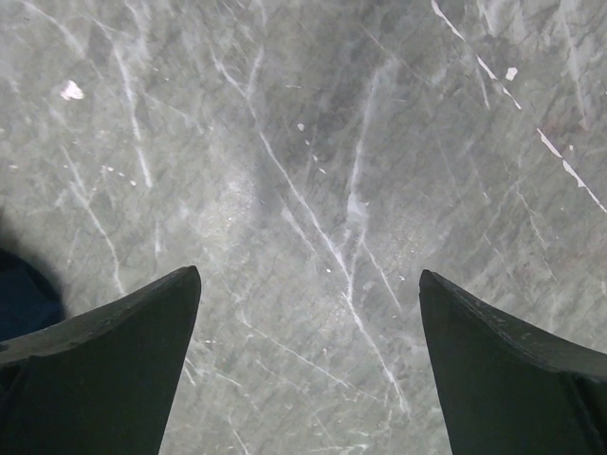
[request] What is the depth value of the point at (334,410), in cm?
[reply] 30.9 centimetres.
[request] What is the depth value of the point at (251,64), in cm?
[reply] 24.0 centimetres.
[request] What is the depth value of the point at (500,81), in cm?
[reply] 23.5 centimetres.
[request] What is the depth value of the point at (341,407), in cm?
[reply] 30.8 centimetres.
